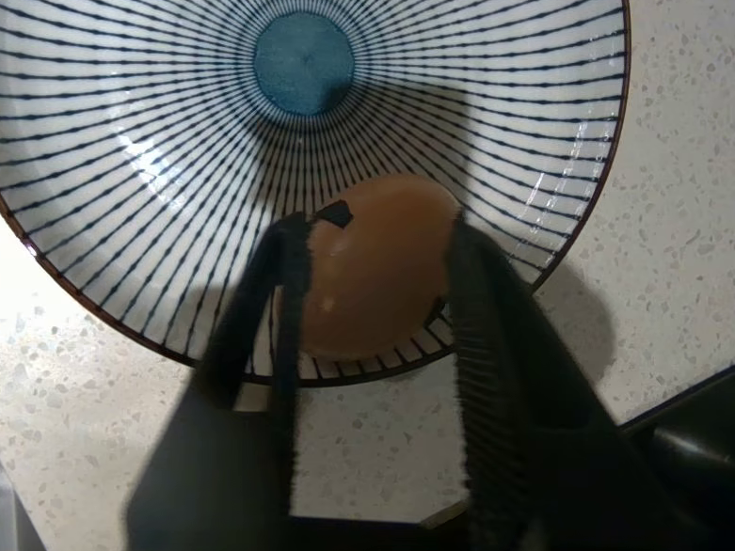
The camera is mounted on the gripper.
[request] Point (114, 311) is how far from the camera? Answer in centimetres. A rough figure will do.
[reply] About 15 centimetres
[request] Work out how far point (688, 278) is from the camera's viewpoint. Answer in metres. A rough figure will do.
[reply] About 0.24 metres
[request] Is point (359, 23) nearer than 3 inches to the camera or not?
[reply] No
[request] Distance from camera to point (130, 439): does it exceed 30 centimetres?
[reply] No
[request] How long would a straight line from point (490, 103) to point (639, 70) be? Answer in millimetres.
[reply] About 67 millimetres
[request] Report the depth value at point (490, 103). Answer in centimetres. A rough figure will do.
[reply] About 19 centimetres
